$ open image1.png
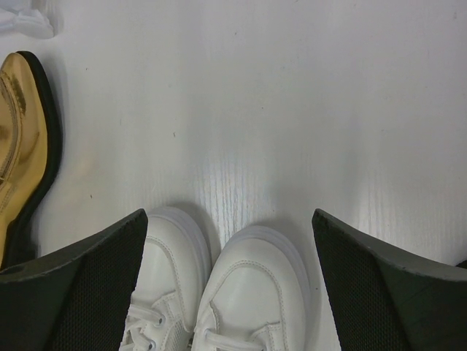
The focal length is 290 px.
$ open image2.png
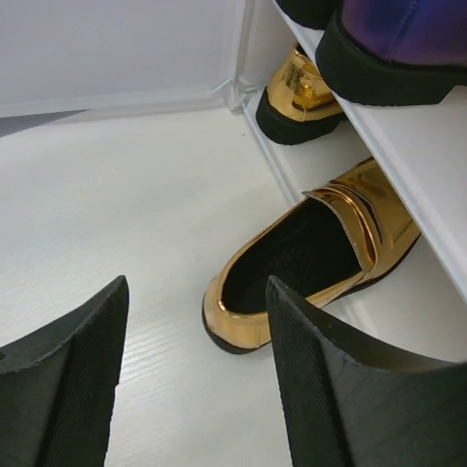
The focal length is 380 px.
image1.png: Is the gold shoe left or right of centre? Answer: Left.
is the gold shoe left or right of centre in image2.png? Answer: Right.
